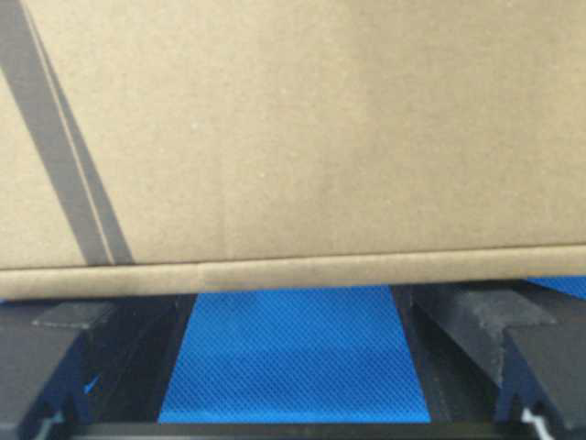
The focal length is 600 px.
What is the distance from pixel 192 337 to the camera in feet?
0.598

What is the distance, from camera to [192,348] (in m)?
0.183

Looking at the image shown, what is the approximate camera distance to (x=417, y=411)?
7.22 inches

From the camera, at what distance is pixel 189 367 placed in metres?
0.183

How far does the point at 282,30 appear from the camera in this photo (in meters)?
0.079

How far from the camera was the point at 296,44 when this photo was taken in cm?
8.0
